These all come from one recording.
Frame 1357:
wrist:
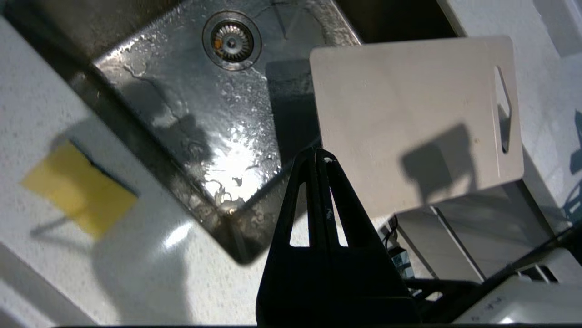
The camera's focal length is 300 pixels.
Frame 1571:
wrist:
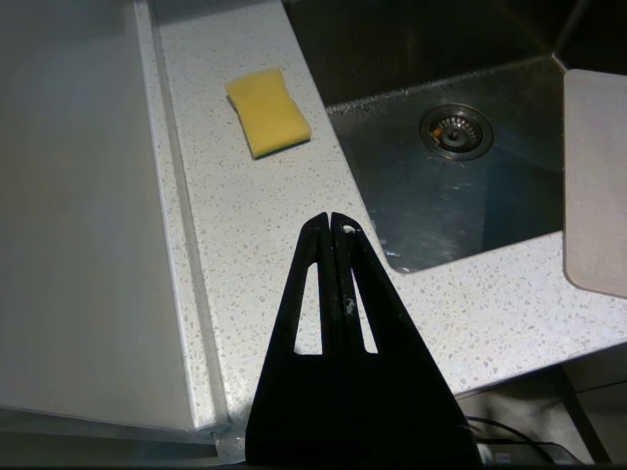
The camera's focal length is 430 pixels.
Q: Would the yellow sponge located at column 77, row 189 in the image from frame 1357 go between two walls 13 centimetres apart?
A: yep
